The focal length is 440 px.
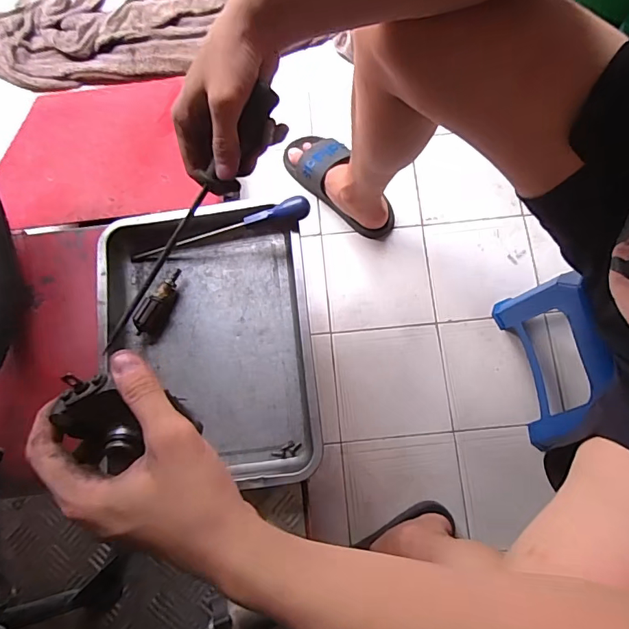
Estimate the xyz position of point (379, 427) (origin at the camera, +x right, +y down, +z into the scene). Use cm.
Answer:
(11.7, 20.2, 77.5)

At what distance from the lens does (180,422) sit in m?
0.223

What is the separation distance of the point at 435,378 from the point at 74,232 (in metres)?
0.643

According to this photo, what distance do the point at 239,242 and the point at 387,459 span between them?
1.433 ft

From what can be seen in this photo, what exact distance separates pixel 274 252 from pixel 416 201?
13.98 inches

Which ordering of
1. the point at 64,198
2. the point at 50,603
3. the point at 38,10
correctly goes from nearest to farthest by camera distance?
the point at 50,603
the point at 64,198
the point at 38,10

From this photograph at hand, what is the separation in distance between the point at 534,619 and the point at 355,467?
574 mm

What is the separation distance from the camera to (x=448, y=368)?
0.793 m

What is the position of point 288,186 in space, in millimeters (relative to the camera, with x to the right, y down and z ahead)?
(-50, -256, 915)

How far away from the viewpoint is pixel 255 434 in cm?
60.2

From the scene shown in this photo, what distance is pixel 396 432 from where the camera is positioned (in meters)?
0.769

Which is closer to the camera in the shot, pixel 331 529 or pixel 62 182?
pixel 331 529

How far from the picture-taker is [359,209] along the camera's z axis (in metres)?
0.793

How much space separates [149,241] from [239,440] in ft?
1.050

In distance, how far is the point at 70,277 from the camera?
71.0 centimetres

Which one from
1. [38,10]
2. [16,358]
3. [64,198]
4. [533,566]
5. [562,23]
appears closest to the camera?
[533,566]

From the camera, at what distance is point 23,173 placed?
32.48 inches

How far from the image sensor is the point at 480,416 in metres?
0.762

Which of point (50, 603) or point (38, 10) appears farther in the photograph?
point (38, 10)

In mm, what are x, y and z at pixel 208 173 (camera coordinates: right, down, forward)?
(-85, -114, 373)

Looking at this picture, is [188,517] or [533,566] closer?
[188,517]

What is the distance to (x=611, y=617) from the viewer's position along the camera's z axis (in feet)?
0.618

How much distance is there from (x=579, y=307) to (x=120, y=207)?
0.705m
